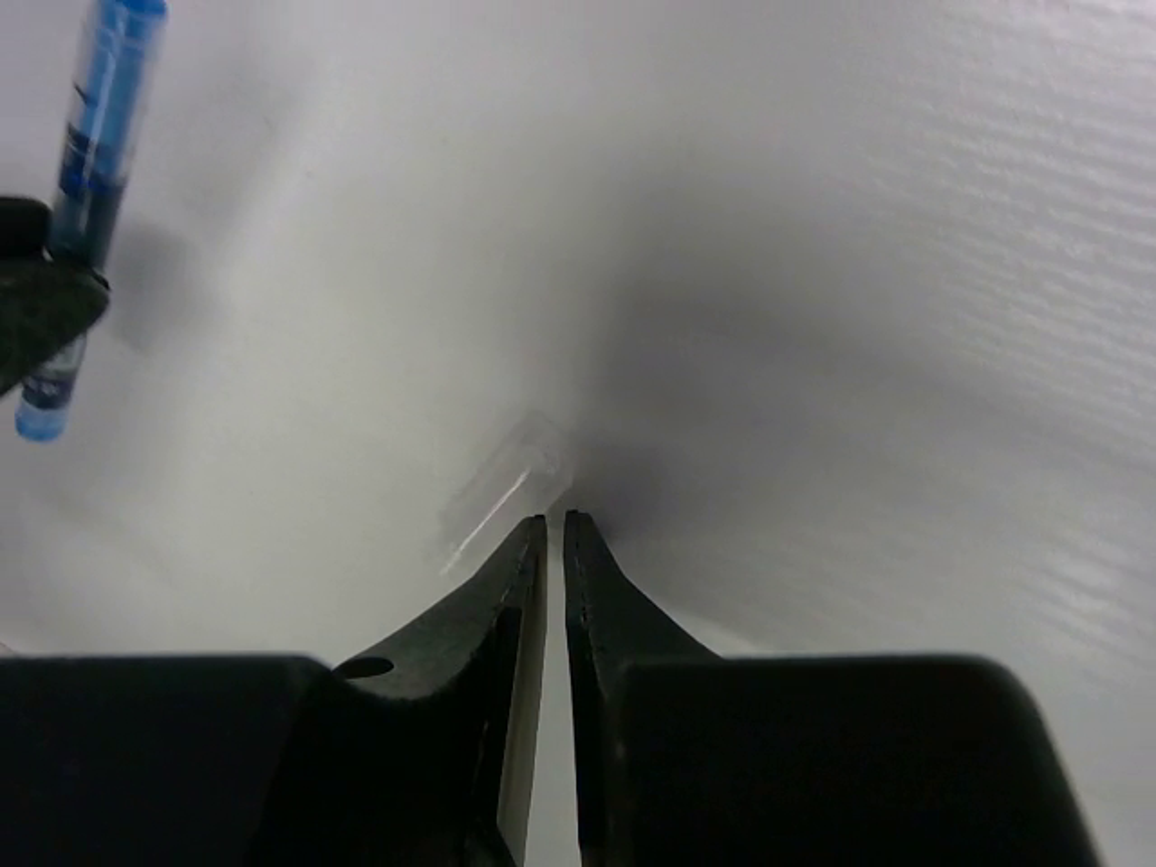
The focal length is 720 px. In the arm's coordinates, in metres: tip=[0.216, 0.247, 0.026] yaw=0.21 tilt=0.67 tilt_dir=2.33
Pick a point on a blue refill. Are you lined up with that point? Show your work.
Blue refill: at (121, 31)
Going straight down, the gripper lands at: (562, 525)
Offset right in the picture ≈ -0.055 m
Offset up in the picture ≈ 0.092 m
Picture right, in the arm's axes = (cos(yaw), sin(yaw)) = (cos(0.21), sin(0.21)) = (0.978, 0.208)
Picture up, in the arm's axes = (-sin(yaw), cos(yaw)) = (-0.208, 0.978)
Move = offset right × picture right + offset up × picture up = -0.055 × (0.978, 0.208) + 0.092 × (-0.208, 0.978) = (-0.073, 0.079) m
New position = tip + move = (0.216, 0.247) + (-0.073, 0.079) = (0.143, 0.326) m
Length of the move = √((-0.073)² + 0.079²) = 0.108 m
Lined up (within 0.02 m)? 0.108 ≥ 0.02, so no
